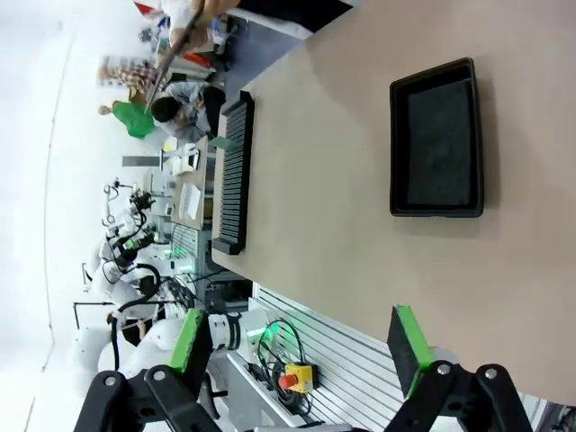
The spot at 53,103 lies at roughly 3870 mm from the camera.
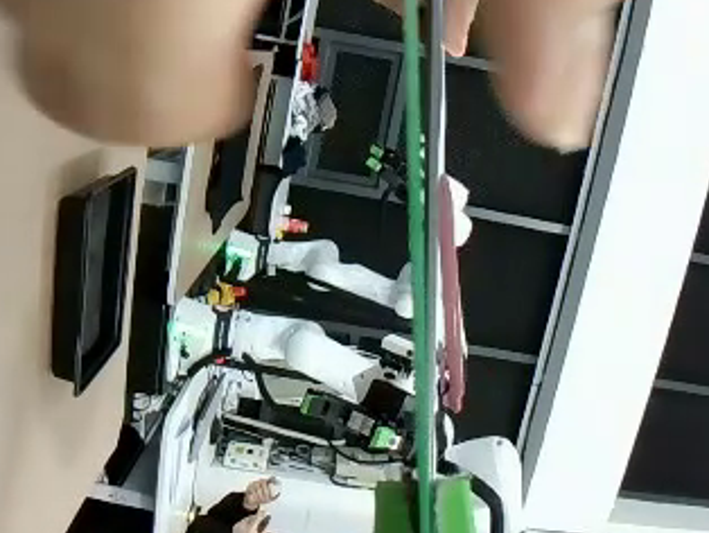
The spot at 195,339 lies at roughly 2005 mm from the camera.
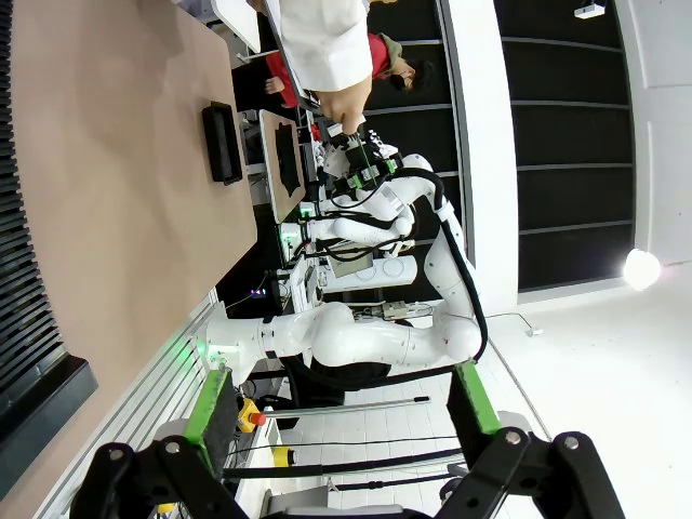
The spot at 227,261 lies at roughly 849 mm from the camera.
